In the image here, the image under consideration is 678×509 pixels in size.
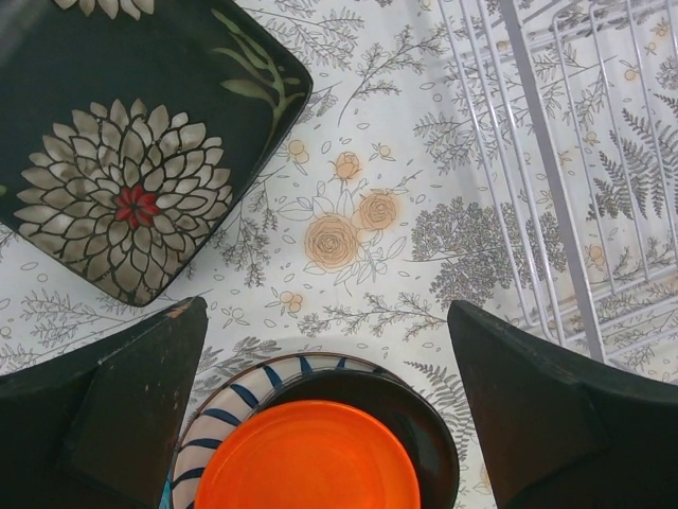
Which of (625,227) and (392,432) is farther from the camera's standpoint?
(625,227)

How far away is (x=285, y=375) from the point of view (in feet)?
0.983

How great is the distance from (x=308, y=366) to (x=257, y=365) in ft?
0.122

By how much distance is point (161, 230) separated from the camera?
27.6cm

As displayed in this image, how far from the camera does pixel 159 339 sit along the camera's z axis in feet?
0.360

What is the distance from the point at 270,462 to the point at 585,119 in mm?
345

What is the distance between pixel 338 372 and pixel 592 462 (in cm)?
21.3

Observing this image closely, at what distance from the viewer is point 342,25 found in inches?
11.39

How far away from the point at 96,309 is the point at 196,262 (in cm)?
7.6

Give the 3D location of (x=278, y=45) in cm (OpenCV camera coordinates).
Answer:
(-3.3, -13.2, 25.7)

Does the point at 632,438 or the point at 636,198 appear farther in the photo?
the point at 636,198

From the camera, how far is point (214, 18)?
0.260 meters

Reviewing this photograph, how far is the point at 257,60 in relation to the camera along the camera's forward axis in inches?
10.46

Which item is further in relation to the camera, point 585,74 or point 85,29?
point 585,74

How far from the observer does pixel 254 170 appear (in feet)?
0.872

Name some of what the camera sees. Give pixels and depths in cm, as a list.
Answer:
- black plate [429,423]: 27.5 cm
- striped plate [217,397]: 29.2 cm

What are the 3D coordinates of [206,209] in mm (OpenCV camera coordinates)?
(-82, -32, 273)

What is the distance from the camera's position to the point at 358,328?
1.025 ft
